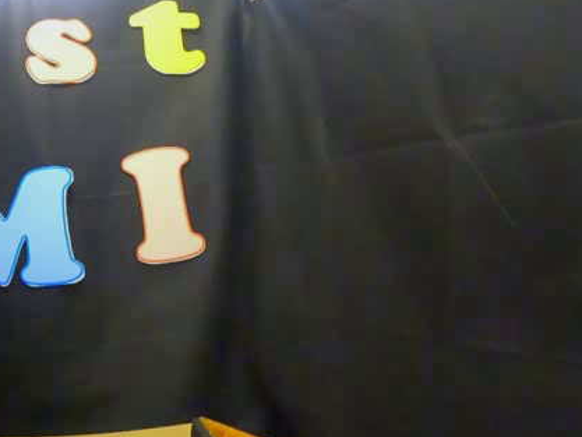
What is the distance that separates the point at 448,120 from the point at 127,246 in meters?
0.757

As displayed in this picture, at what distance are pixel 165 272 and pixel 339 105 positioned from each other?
58.8 centimetres

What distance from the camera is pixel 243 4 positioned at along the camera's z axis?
4.133 feet

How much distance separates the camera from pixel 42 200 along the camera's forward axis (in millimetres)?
889

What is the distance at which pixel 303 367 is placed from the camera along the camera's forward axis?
3.096 ft

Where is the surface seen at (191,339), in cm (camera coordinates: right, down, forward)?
(-22.0, 32.6, 101.3)

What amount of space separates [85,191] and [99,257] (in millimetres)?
177

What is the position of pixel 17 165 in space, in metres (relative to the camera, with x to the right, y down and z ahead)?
(-0.612, -0.146, 0.874)

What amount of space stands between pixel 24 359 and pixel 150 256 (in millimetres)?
402

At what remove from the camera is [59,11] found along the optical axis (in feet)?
3.290

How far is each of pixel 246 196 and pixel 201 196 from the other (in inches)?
4.70

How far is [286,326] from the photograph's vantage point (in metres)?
0.994

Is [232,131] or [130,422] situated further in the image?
[232,131]

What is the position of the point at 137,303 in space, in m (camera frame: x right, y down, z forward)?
(-0.342, 0.223, 0.962)

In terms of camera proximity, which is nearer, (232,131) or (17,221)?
(17,221)

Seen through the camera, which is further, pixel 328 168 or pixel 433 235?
pixel 328 168

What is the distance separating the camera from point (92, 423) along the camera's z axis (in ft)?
2.912

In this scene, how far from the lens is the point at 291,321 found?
3.240 ft

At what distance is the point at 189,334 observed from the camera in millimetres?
1011

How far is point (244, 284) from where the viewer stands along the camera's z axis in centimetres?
109.3

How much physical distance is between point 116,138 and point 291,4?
63.1 cm
